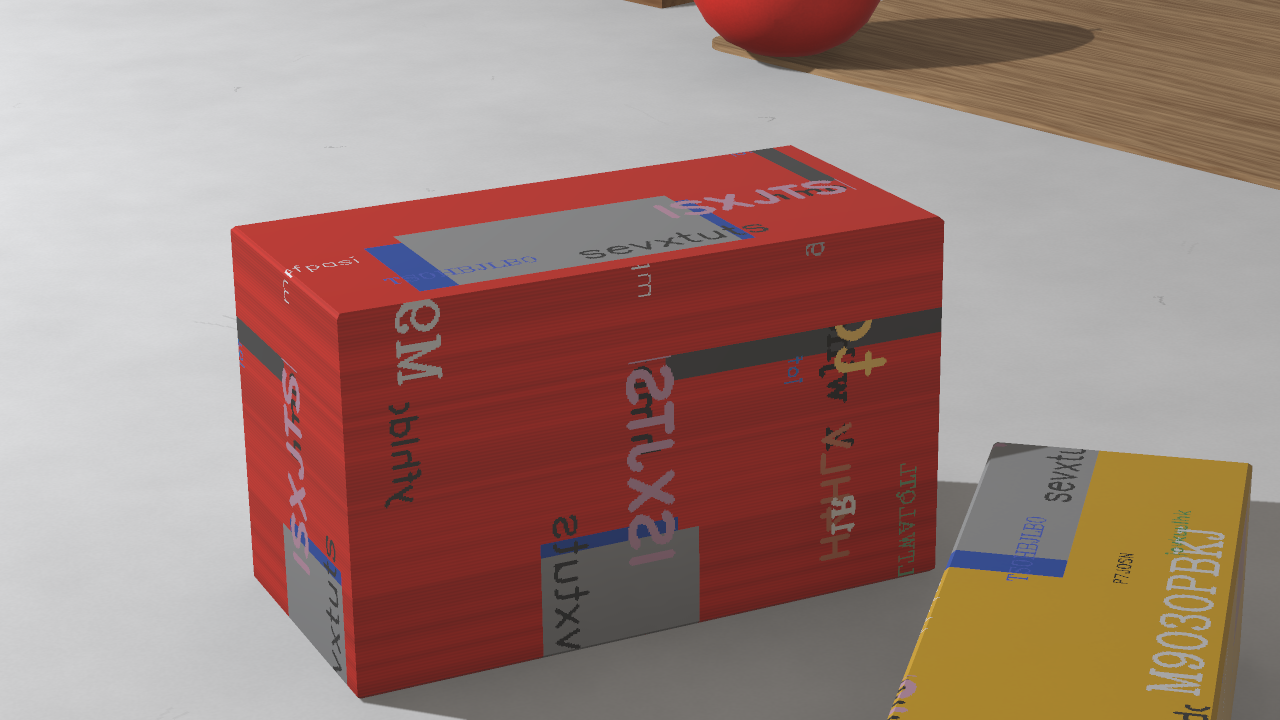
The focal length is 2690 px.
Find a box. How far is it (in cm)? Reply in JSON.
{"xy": [586, 408], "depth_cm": 49.3}
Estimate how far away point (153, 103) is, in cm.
90.4
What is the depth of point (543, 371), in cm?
48.7
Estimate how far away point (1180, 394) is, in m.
0.63
